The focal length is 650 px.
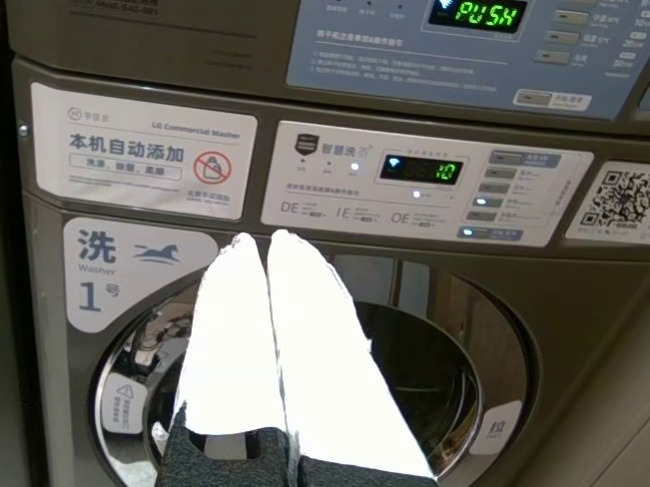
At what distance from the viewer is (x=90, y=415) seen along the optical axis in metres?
0.748

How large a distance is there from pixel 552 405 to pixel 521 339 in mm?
152

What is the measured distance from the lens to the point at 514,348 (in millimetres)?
778

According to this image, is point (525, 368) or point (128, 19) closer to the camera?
point (128, 19)

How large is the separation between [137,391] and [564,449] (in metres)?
0.601

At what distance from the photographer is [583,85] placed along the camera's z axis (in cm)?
56.9

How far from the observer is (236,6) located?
48.4cm

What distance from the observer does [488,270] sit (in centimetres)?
68.4

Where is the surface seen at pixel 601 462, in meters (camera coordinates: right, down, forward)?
(0.367, 0.298, 0.936)

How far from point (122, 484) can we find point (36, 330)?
26.6 cm

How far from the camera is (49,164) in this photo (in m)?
0.551

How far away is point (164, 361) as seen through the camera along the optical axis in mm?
703

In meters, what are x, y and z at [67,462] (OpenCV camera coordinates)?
(-0.342, 0.292, 0.809)

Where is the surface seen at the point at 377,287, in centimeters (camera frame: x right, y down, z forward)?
(5.0, 4.6, 68.1)

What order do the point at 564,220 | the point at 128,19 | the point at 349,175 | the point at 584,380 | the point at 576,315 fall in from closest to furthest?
the point at 128,19 → the point at 349,175 → the point at 564,220 → the point at 576,315 → the point at 584,380

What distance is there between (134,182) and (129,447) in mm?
388

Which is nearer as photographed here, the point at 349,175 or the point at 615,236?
the point at 349,175

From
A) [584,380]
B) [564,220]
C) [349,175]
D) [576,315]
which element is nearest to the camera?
[349,175]

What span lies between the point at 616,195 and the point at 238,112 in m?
0.363

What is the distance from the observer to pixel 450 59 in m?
0.534

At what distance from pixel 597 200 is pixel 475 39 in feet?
0.719

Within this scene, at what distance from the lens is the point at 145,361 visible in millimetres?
700

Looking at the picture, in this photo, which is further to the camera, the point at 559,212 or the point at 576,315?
the point at 576,315
